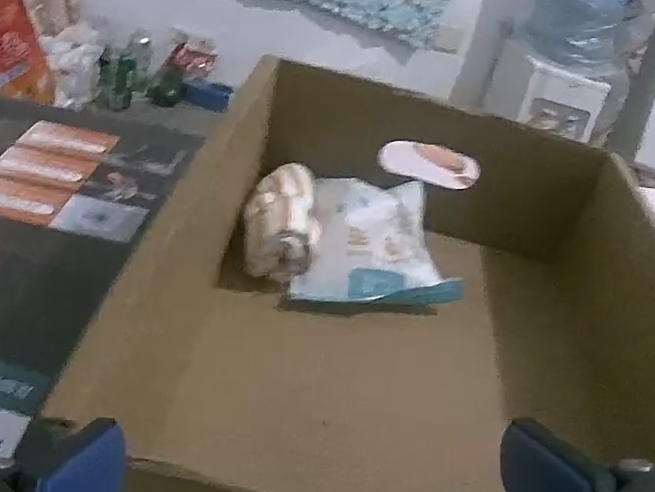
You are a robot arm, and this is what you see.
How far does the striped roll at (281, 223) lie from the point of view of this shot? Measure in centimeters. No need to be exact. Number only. 42
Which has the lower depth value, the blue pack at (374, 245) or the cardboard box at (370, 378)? cardboard box
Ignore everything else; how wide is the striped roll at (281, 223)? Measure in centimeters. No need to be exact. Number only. 5
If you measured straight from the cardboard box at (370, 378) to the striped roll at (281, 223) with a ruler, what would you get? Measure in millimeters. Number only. 112
